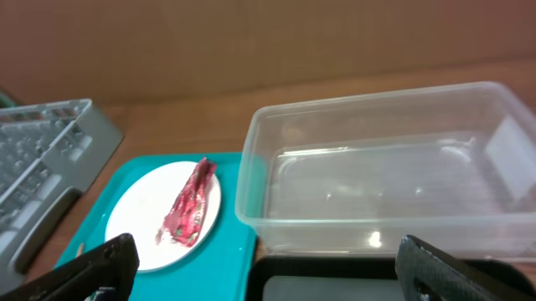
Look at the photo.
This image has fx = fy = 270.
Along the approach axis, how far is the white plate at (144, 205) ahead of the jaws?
30.2 centimetres.
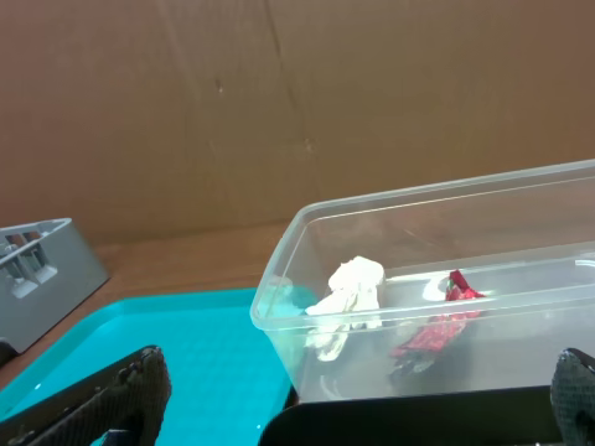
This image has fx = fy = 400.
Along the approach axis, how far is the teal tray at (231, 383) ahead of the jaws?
19.1 centimetres.
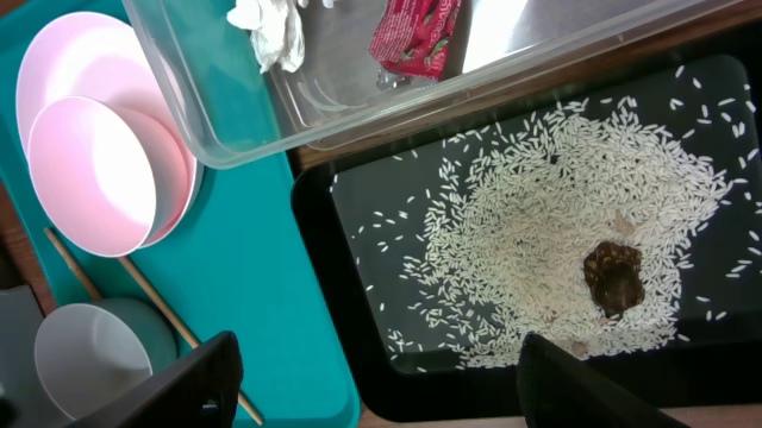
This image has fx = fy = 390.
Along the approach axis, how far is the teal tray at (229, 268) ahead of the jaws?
20.6 centimetres.
